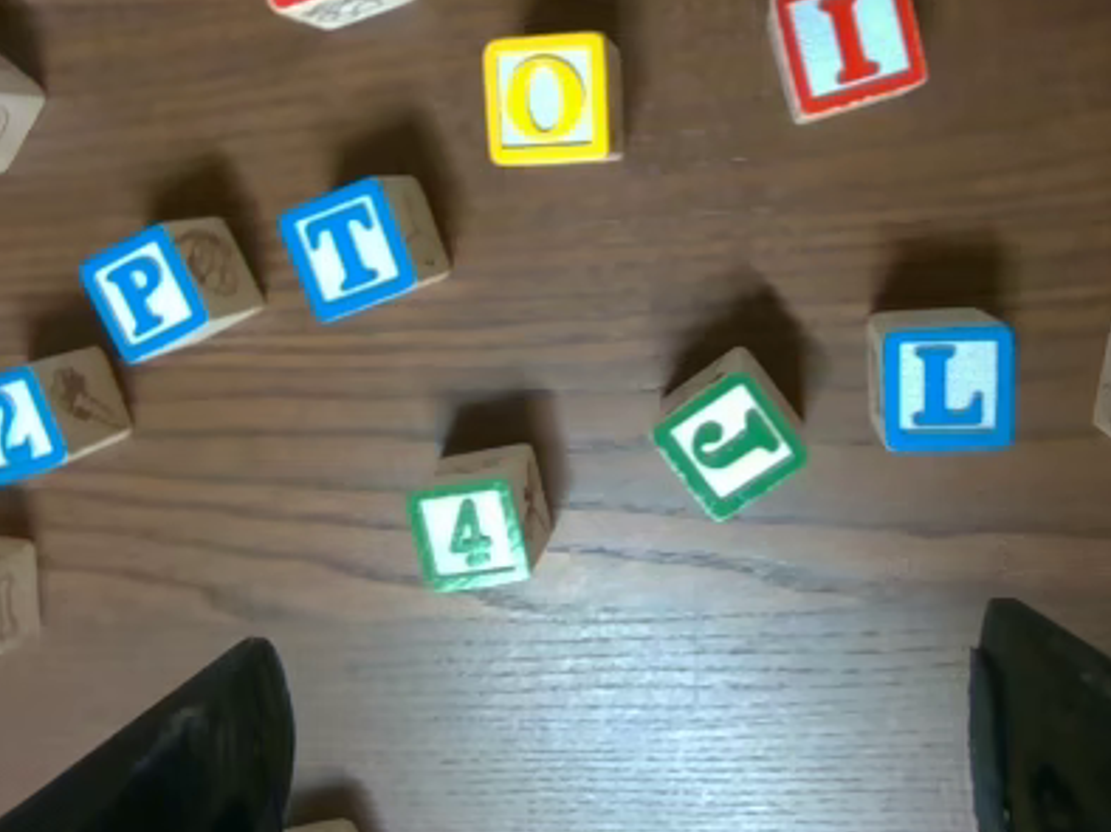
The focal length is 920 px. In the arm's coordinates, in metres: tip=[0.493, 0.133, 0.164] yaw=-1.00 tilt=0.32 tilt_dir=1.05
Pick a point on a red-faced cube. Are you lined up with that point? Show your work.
Red-faced cube: pixel (844, 29)
Spot straight below the gripper: (692, 421)
Gap right in the picture ≈ 0.034 m
Gap up in the picture ≈ 0.094 m
Picture right, in the arm's axes = (cos(yaw), sin(yaw)) = (cos(-1.00), sin(-1.00)) = (0.540, -0.841)
Picture up, in the arm's axes = (-sin(yaw), cos(yaw)) = (0.841, 0.540)
Move = gap right × picture right + gap up × picture up = 0.034 × (0.540, -0.841) + 0.094 × (0.841, 0.540) = (0.097, 0.022) m
New position = tip + move = (0.493, 0.133) + (0.097, 0.022) = (0.590, 0.155) m
Length of the move = √(0.097² + 0.022²) = 0.099 m
Lined up (within 0.02 m)? 0.099 ≥ 0.02, so no
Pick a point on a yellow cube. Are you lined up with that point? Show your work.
Yellow cube: pixel (548, 71)
Spot straight below the gripper: (692, 421)
Gap right in the picture ≈ -0.035 m
Gap up in the picture ≈ 0.086 m
Picture right, in the arm's axes = (cos(yaw), sin(yaw)) = (cos(-1.00), sin(-1.00)) = (0.540, -0.841)
Picture up, in the arm's axes = (-sin(yaw), cos(yaw)) = (0.841, 0.540)
Move = gap right × picture right + gap up × picture up = -0.035 × (0.540, -0.841) + 0.086 × (0.841, 0.540) = (0.053, 0.076) m
New position = tip + move = (0.493, 0.133) + (0.053, 0.076) = (0.546, 0.209) m
Length of the move = √(0.053² + 0.076²) = 0.093 m
Lined up (within 0.02 m)? 0.093 ≥ 0.02, so no
